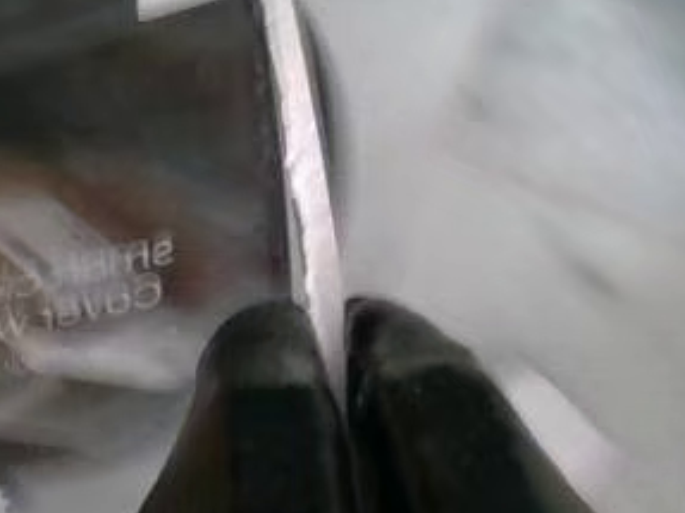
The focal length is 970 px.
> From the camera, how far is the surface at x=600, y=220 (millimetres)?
731 millimetres
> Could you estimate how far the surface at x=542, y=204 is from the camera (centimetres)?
73.1 centimetres
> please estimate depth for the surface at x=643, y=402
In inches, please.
27.8 inches
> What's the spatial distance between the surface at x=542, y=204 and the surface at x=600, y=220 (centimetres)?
4.1 centimetres
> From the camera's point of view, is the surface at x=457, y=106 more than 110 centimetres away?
no
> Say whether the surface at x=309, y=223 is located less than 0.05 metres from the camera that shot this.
no
